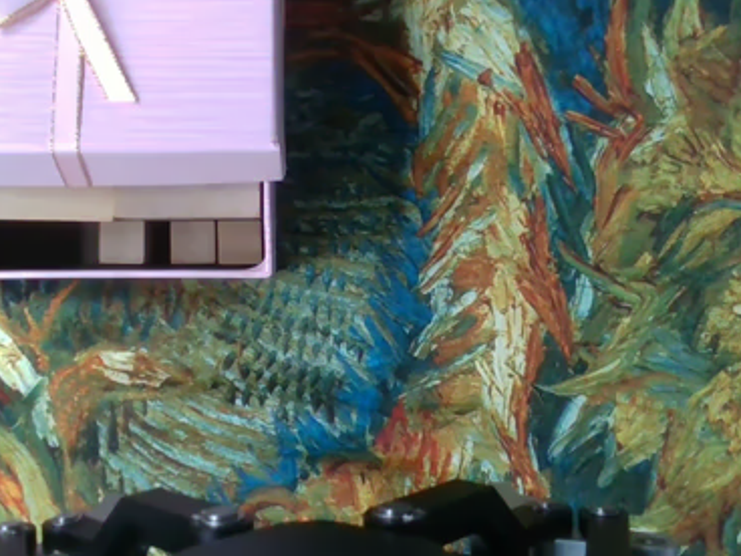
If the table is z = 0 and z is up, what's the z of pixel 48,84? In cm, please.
Its height is 9.1 centimeters.

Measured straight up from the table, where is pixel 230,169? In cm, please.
Its height is 7.8 centimeters.

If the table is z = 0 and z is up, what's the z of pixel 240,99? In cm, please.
It's 8.8 centimeters up.

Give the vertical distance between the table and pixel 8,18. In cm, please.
It's 8.7 centimeters up.

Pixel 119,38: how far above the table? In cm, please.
Its height is 8.6 centimeters.

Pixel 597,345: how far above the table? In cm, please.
It's 0.0 centimeters up.

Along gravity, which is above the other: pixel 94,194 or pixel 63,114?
Pixel 63,114 is higher.

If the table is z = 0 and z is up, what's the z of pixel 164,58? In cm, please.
Its height is 8.7 centimeters.

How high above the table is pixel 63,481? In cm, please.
It's 0.0 centimeters up.

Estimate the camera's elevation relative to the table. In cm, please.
The camera is at 41.5 centimeters.

